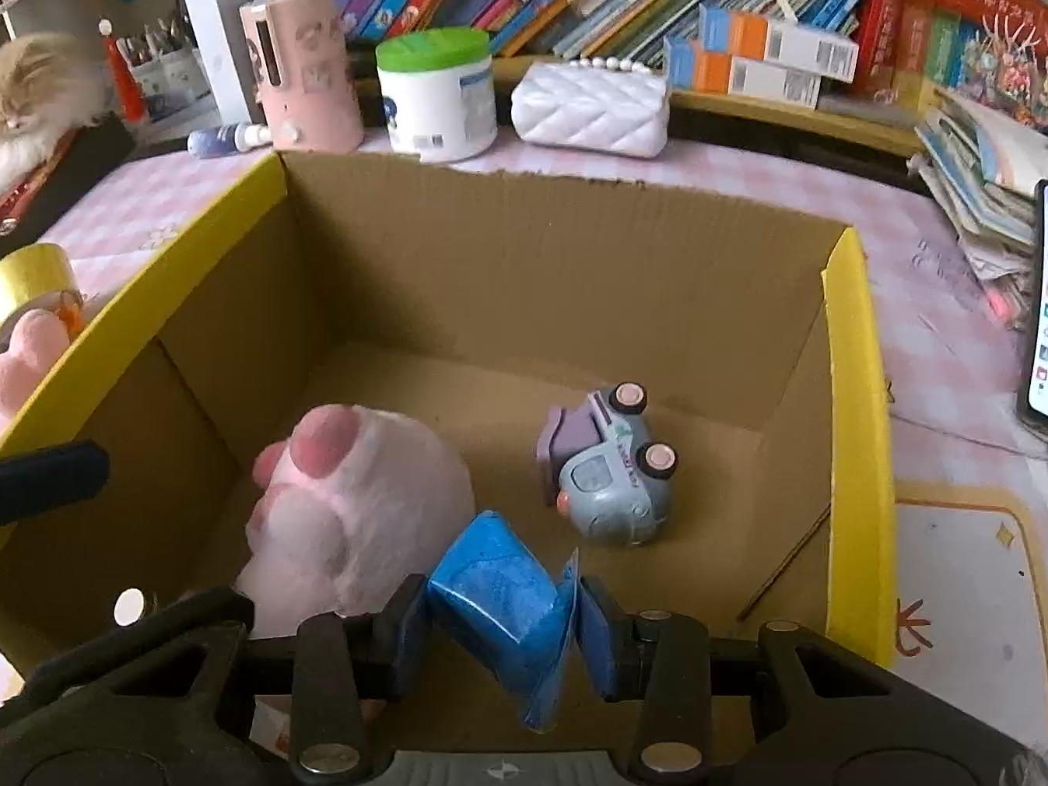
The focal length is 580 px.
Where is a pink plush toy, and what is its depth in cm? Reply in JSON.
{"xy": [366, 497], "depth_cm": 16.8}
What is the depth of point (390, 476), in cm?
17.2
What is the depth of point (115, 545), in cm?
19.0
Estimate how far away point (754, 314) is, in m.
0.21
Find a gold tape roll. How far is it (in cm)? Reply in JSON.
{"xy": [33, 276], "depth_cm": 28.7}
